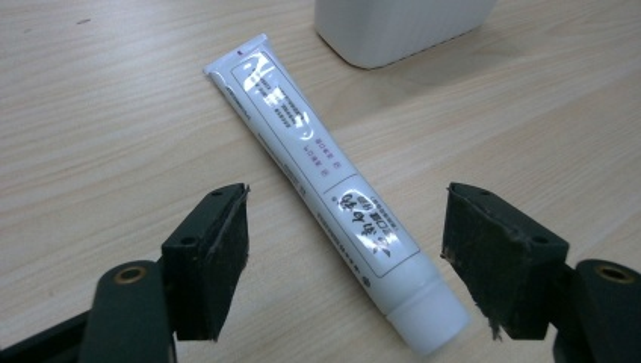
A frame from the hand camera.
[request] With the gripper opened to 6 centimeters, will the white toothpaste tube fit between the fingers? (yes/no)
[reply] Yes.
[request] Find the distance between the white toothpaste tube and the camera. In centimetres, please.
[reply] 13.2 centimeters.
